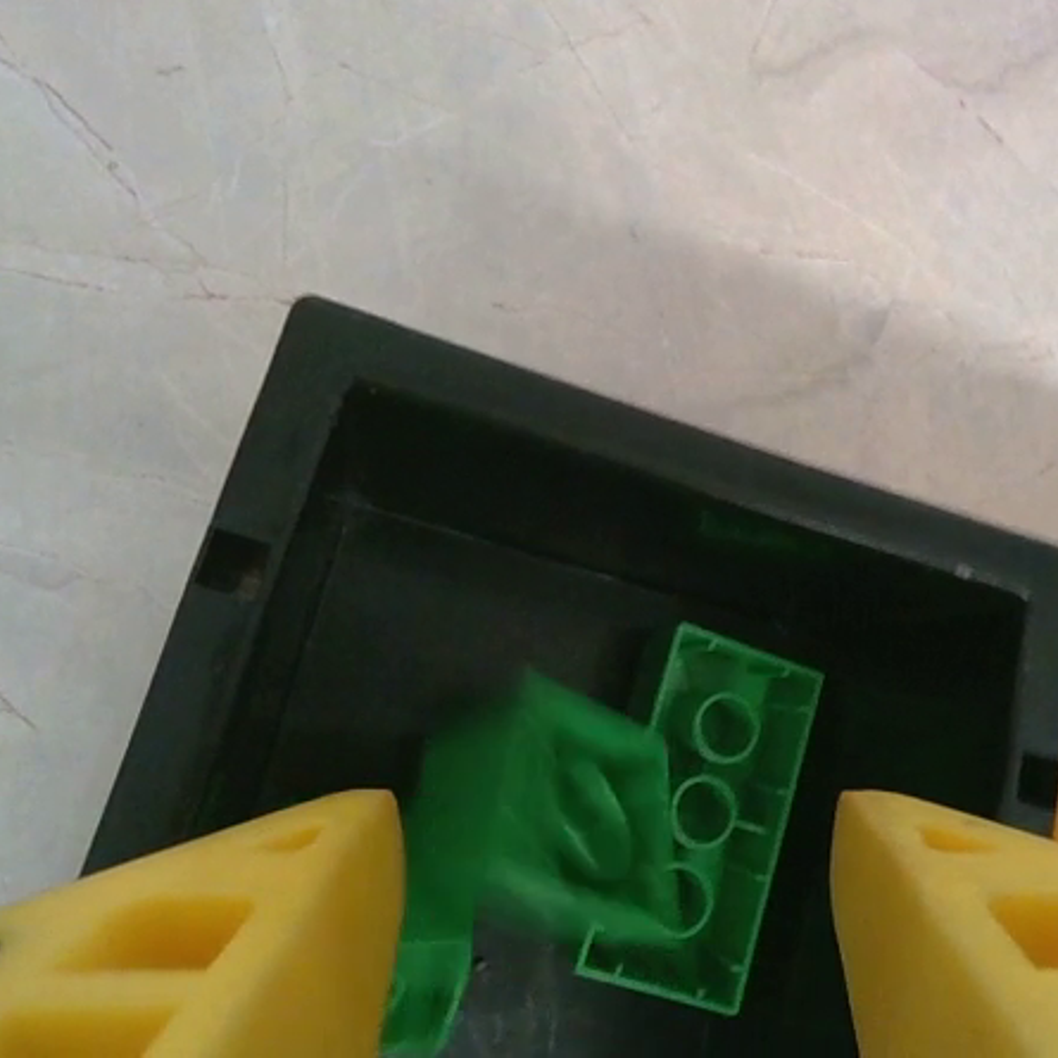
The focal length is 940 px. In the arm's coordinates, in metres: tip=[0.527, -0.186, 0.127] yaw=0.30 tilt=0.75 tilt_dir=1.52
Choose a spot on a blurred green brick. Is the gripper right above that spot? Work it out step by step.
Blurred green brick: at (543, 809)
Spot straight below the gripper: (508, 800)
Error right in the image ~ 0.007 m
Error up in the image ~ -0.002 m
Image right, in the arm's axes = (cos(yaw), sin(yaw)) = (cos(0.30), sin(0.30)) = (0.955, 0.296)
Image up, in the arm's axes = (-sin(yaw), cos(yaw)) = (-0.296, 0.955)
Move = error right * image right + error up * image up = 0.007 * (0.955, 0.296) + (-0.002) * (-0.296, 0.955) = (0.007, 0.000) m
Goal = tip + move = (0.527, -0.186) + (0.007, 0.000) = (0.534, -0.186) m
Length of the move = sqrt(0.007**2 + 0.000**2) = 0.007 m
Lined up (within 0.02 m)? 0.007 < 0.02, so yes
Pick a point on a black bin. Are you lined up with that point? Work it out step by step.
Black bin: at (650, 429)
Spot straight below the gripper: (508, 800)
Error right in the image ~ 0.011 m
Error up in the image ~ 0.050 m
Image right, in the arm's axes = (cos(yaw), sin(yaw)) = (cos(0.30), sin(0.30)) = (0.955, 0.296)
Image up, in the arm's axes = (-sin(yaw), cos(yaw)) = (-0.296, 0.955)
Move = error right * image right + error up * image up = 0.011 * (0.955, 0.296) + 0.050 * (-0.296, 0.955) = (-0.004, 0.051) m
Goal = tip + move = (0.527, -0.186) + (-0.004, 0.051) = (0.523, -0.135) m
Length of the move = sqrt((-0.004)**2 + 0.051**2) = 0.051 m
Lined up (within 0.02 m)? 0.051 >= 0.02, so no
